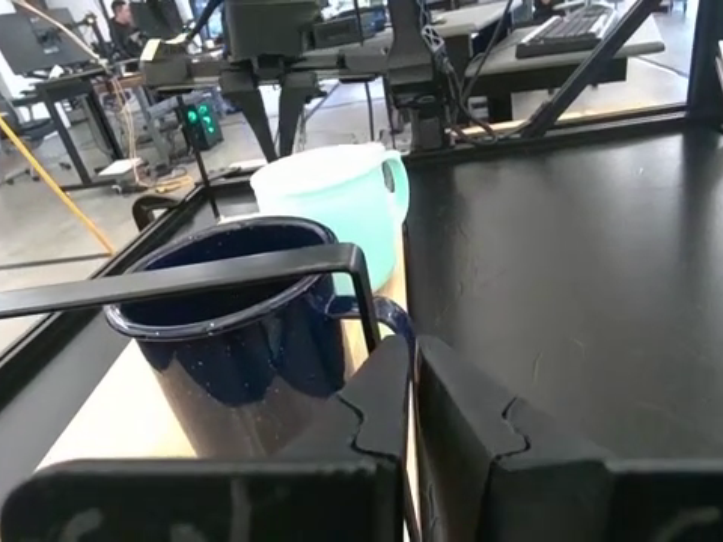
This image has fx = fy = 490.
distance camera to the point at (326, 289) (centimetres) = 22.2
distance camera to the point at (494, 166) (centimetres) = 65.9
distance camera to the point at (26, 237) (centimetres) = 332.2
